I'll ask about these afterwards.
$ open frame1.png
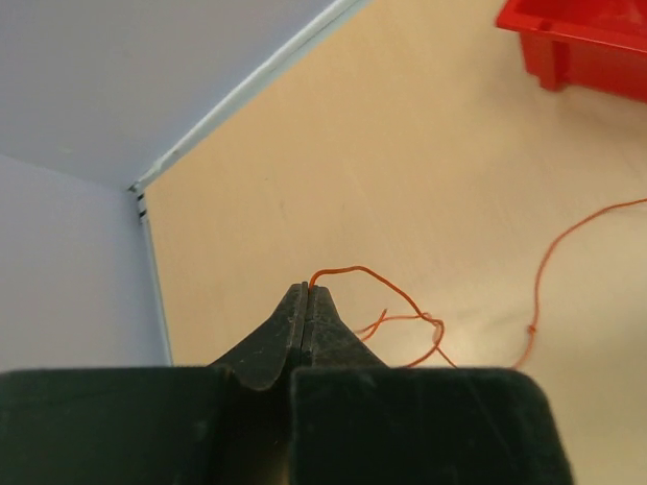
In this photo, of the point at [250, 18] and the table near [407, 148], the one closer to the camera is the table near [407, 148].
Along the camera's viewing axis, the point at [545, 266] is 31cm out.
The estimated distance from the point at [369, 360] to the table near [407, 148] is 33cm.
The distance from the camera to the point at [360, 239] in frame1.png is 40cm.
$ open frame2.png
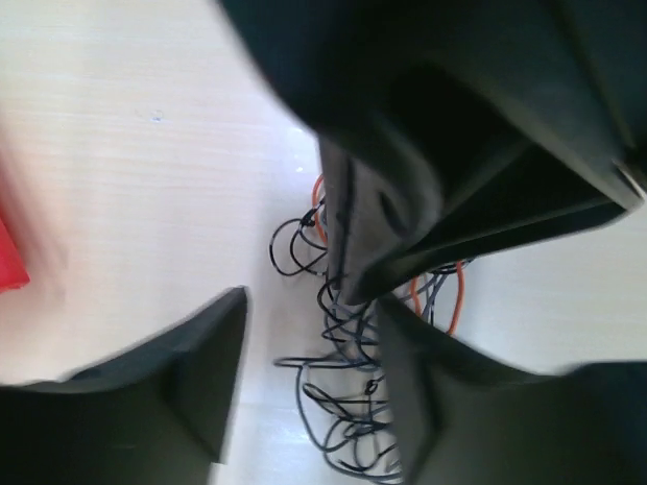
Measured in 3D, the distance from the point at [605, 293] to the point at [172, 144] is 22cm.
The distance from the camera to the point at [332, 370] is 19cm.
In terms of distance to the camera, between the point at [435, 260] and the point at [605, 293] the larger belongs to the point at [605, 293].
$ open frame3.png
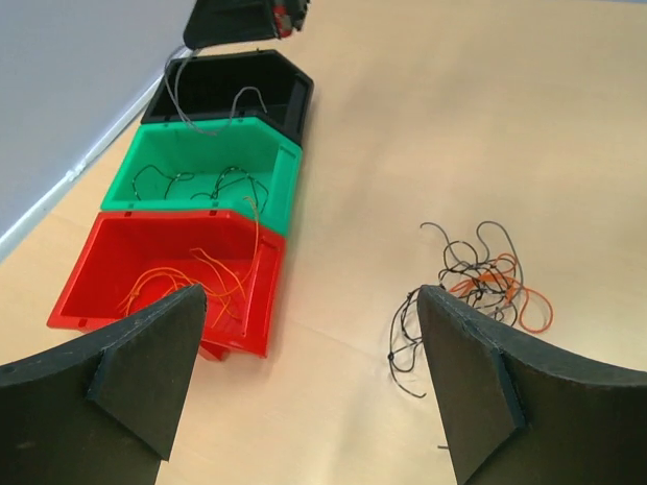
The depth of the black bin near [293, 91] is 50cm.
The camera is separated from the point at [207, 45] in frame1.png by 47cm.
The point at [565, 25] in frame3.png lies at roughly 55cm from the camera.
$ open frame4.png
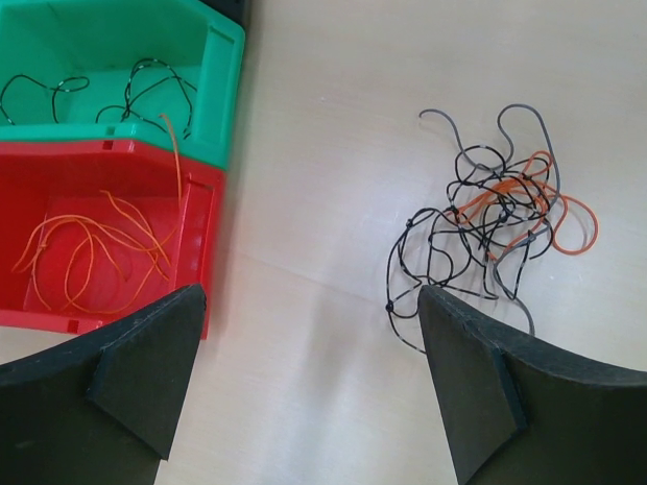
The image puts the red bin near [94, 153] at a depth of 25cm.
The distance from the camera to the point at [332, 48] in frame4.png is 34cm.
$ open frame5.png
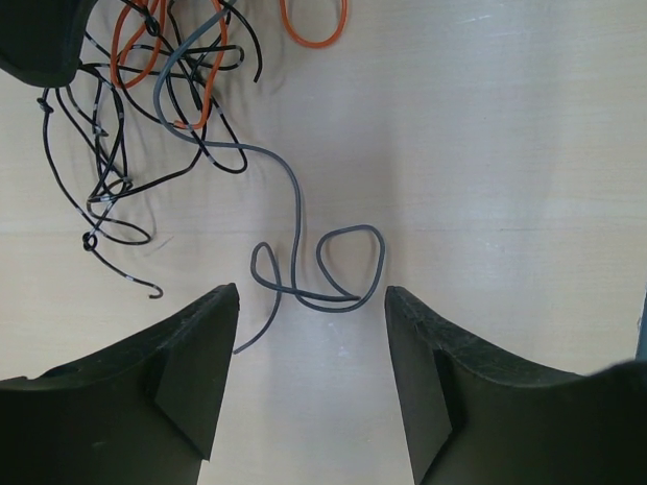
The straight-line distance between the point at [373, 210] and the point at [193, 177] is 8cm.
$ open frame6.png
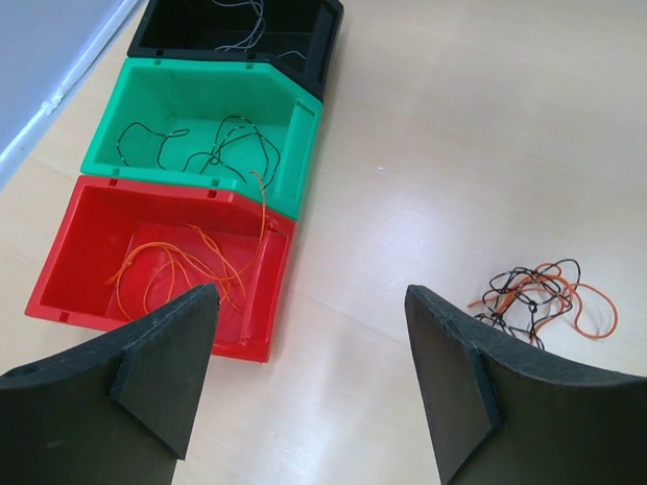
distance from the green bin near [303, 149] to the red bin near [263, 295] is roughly 13cm
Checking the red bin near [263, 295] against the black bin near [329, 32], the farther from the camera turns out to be the black bin.
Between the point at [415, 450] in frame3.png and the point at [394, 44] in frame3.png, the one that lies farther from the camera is the point at [394, 44] in frame3.png.
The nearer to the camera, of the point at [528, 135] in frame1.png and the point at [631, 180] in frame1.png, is the point at [631, 180] in frame1.png.
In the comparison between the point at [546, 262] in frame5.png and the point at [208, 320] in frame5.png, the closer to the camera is the point at [208, 320] in frame5.png.
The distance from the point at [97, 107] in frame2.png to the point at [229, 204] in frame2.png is 9cm.
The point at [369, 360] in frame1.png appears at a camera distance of 8cm.
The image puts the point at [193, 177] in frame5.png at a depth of 18cm.
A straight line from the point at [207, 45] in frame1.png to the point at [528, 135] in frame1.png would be 36cm long.
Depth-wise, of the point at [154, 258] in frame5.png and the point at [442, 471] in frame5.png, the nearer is the point at [442, 471] in frame5.png.
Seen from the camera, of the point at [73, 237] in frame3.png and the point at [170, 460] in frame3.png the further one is the point at [73, 237] in frame3.png.
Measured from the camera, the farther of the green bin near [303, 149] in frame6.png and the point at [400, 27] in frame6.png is the point at [400, 27] in frame6.png.
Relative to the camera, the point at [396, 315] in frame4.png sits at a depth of 27cm.
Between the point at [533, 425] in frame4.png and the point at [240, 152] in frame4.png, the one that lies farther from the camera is the point at [240, 152] in frame4.png.
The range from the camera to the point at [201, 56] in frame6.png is 36cm.
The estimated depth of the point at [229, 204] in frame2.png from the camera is 20cm.
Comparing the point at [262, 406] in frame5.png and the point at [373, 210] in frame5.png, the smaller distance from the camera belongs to the point at [373, 210] in frame5.png.
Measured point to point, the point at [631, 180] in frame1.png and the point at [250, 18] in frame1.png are 41cm apart.
